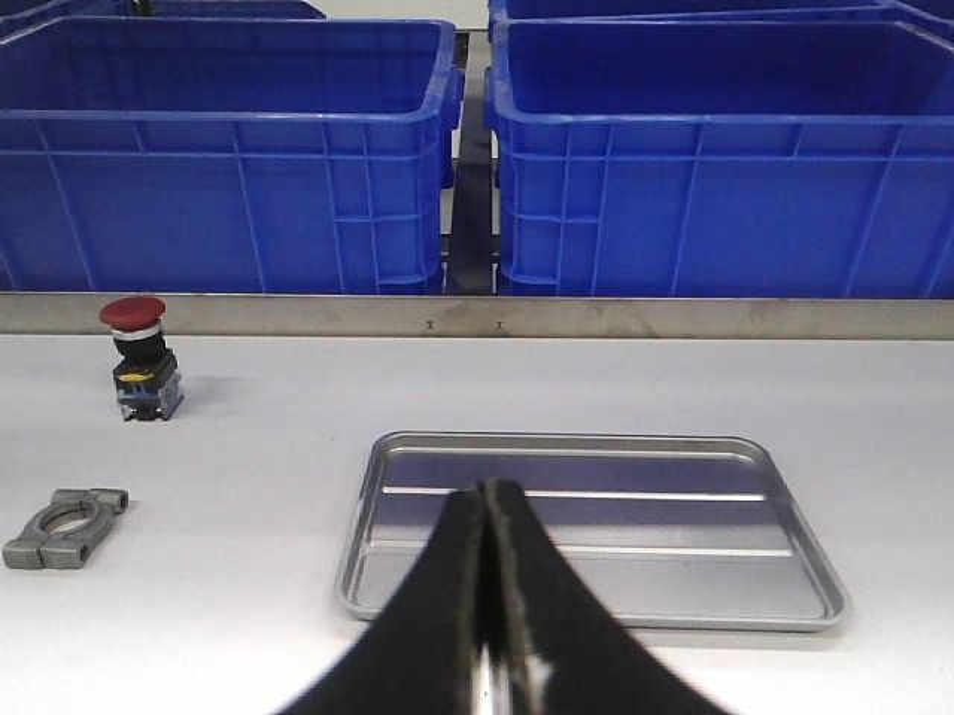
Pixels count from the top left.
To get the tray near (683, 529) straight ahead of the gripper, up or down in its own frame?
Down
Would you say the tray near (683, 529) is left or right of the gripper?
Right
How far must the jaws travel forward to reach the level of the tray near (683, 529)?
23.5 centimeters
